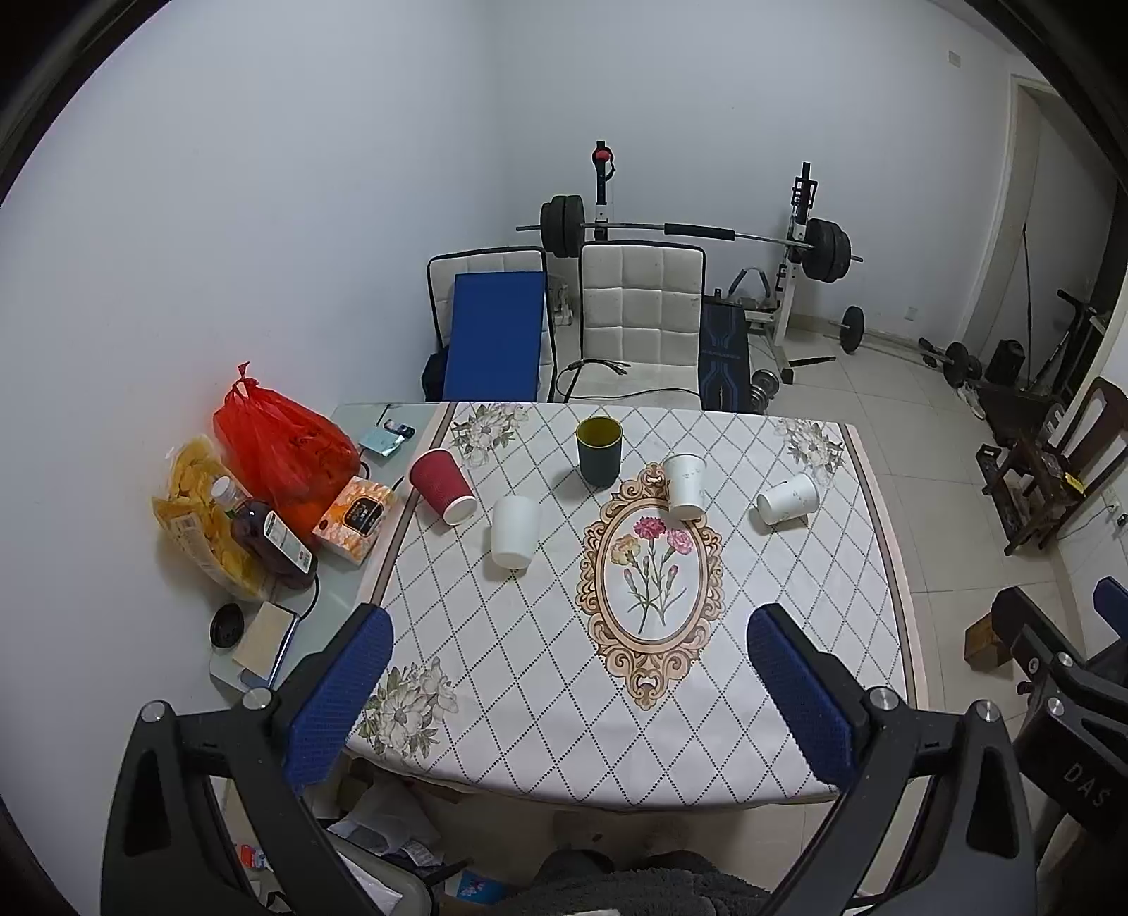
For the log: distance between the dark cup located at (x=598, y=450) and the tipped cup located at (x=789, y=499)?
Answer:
approx. 31.8 centimetres
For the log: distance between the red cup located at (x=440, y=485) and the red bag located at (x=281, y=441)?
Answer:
approx. 30.2 centimetres
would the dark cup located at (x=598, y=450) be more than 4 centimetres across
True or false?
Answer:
true
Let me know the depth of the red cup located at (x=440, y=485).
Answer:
approx. 67.8 centimetres
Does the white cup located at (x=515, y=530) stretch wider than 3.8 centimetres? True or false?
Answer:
true
